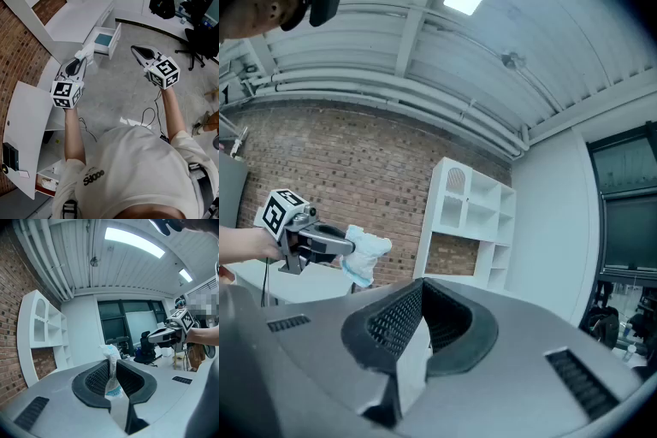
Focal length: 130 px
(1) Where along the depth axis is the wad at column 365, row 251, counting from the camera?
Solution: 0.7 feet.
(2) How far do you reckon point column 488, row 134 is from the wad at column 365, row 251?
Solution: 5.9 feet.
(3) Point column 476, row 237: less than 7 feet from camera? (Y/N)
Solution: Y.
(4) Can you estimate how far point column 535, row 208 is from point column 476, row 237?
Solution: 3.2 feet.
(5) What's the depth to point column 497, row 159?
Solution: 6.1 feet.
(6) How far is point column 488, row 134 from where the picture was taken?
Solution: 4.6 feet.
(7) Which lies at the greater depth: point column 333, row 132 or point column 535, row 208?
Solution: Point column 535, row 208.
